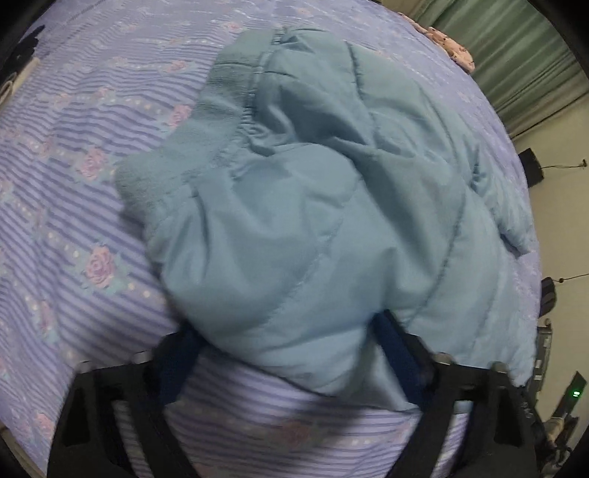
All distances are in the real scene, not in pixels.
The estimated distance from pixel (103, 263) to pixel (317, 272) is 105 mm.
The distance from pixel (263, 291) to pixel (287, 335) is 22 mm.
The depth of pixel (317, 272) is 86 mm.
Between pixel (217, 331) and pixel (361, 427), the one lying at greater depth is pixel (361, 427).
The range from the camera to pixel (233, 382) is 91 mm.
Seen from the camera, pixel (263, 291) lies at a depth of 77 mm.
